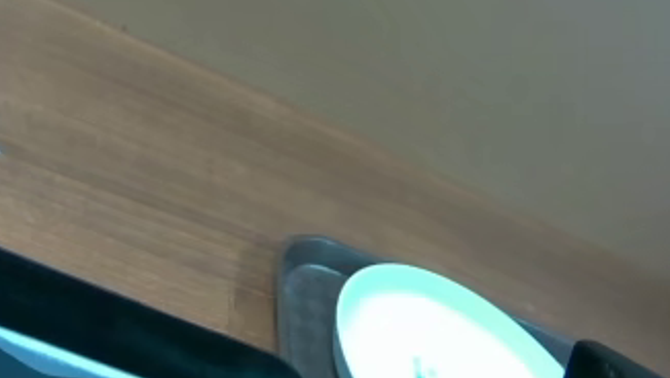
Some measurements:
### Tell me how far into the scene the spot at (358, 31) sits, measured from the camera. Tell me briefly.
Roughly 60.2 cm from the viewpoint.

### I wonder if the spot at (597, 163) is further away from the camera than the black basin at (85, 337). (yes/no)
Yes.

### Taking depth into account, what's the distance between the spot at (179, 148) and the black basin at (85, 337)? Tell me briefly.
Estimated: 21.4 cm.

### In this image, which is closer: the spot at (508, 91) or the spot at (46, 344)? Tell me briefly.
The nearer one is the spot at (46, 344).

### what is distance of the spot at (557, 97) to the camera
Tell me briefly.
The spot at (557, 97) sits about 65.9 cm away.

